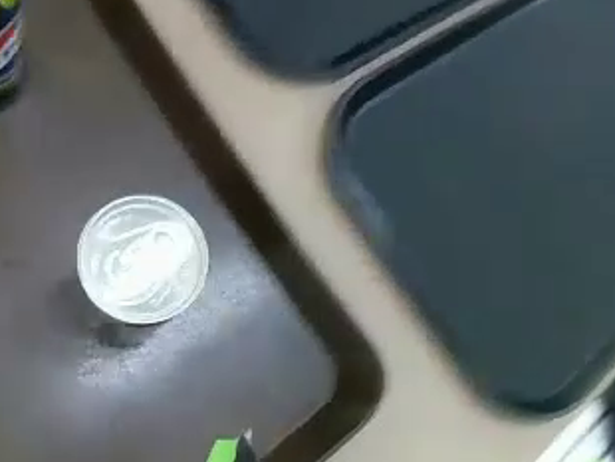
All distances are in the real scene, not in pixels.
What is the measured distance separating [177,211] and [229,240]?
0.419 feet

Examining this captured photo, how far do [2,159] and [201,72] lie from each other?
0.433ft

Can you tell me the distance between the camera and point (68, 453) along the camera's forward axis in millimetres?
364

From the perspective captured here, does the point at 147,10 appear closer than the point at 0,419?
No

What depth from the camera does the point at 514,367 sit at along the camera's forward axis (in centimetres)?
46.0

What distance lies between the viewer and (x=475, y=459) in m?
0.439

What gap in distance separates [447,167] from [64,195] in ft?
0.814

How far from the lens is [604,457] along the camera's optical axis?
646 millimetres

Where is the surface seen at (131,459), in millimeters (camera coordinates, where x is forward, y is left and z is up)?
(374, 99, -123)

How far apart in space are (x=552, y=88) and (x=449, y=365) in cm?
23.3

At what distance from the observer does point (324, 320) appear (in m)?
0.421

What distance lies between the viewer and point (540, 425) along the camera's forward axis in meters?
0.459

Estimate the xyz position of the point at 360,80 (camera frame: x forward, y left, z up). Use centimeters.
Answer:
(46.8, -3.3, 10.0)

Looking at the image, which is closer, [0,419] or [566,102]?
[0,419]

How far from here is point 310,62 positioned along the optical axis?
0.459 metres

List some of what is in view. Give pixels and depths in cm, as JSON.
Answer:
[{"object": "cans", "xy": [143, 262], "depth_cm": 28.2}]

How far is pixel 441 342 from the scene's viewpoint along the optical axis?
1.472ft
